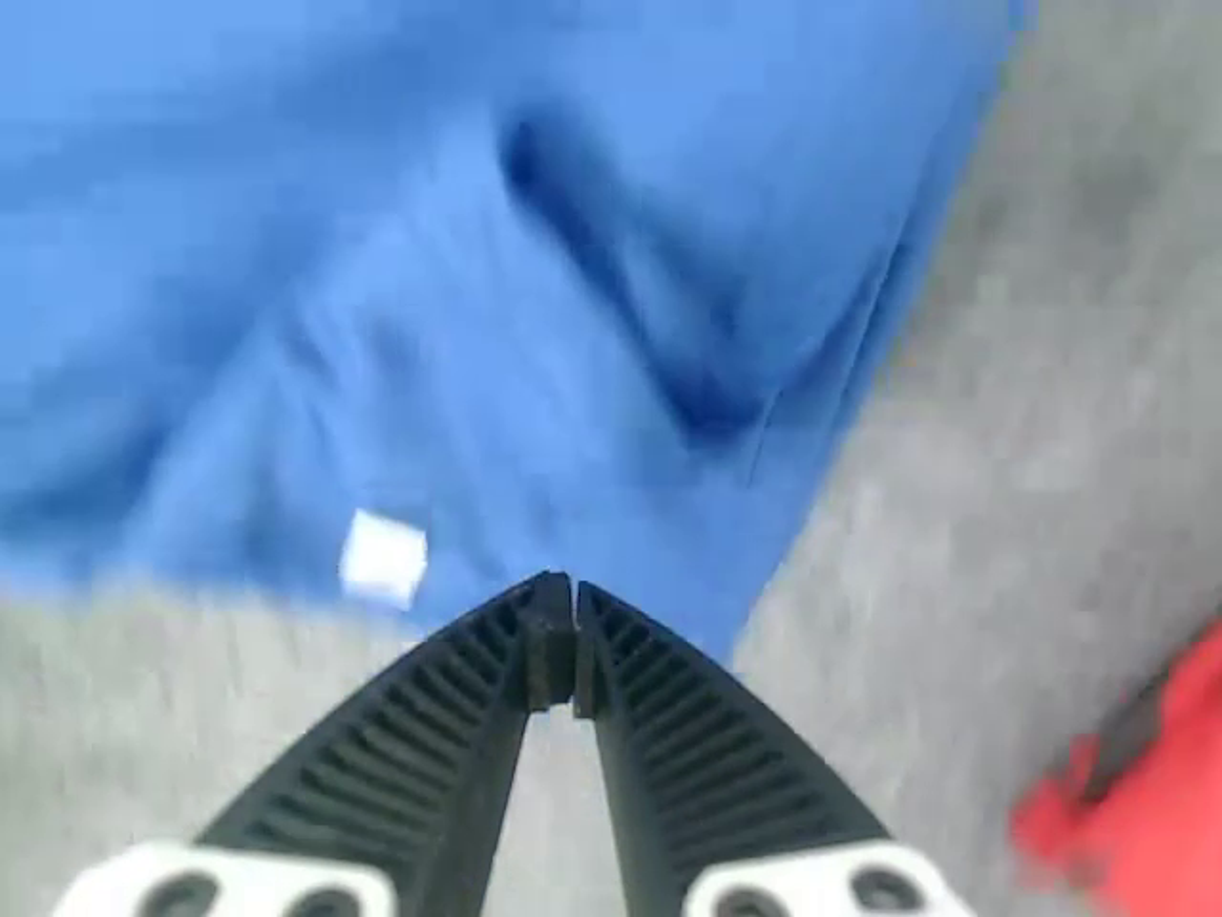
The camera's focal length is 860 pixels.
Direction in the image for moving the blue shirt at (480, 251) to the tag? Answer up or down.
Options: up | down
=> down
Compared with 2 inches, is the tag narrower?
Options: Yes | No
=> Yes
Would moving the tag left or right bring it to the horizontal centre of the image?
Options: right | left
=> right
